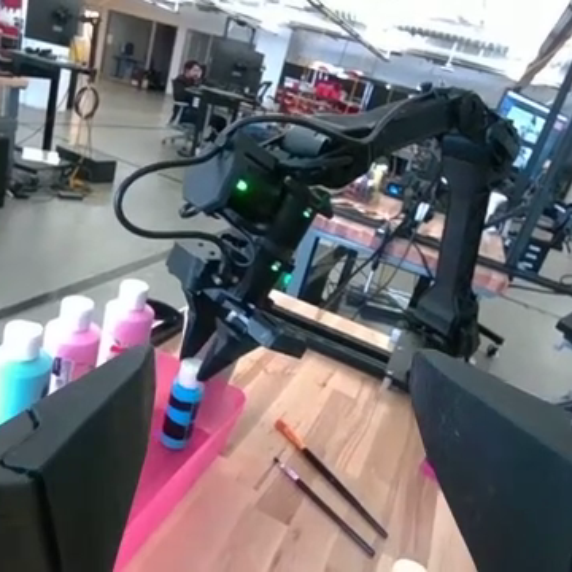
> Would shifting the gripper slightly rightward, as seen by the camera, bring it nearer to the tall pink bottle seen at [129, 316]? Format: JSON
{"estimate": "no"}
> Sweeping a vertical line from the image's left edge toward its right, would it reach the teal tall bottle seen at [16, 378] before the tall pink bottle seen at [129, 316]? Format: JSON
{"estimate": "yes"}
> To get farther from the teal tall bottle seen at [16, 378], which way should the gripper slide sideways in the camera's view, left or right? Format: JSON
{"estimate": "right"}
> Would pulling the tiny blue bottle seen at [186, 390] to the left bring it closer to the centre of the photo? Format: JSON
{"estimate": "no"}
